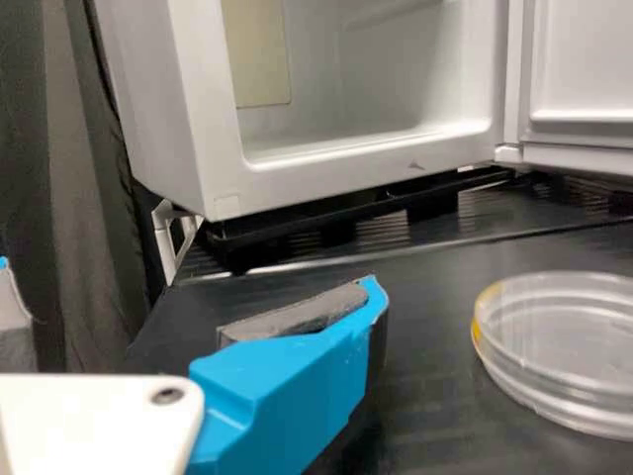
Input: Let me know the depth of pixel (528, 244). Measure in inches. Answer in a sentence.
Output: From the viewpoint of this photo, pixel (528, 244) is 12.7 in away.
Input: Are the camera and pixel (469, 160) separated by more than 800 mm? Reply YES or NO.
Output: NO
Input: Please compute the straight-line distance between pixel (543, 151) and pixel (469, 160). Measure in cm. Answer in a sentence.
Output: Pixel (469, 160) lies at a distance from pixel (543, 151) of about 6.5 cm.
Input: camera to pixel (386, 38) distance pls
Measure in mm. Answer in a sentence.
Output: The estimated depth of pixel (386, 38) from the camera is 544 mm.
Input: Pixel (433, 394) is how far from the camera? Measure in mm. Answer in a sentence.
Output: Pixel (433, 394) is at a depth of 173 mm.
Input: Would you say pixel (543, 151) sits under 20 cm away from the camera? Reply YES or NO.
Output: NO
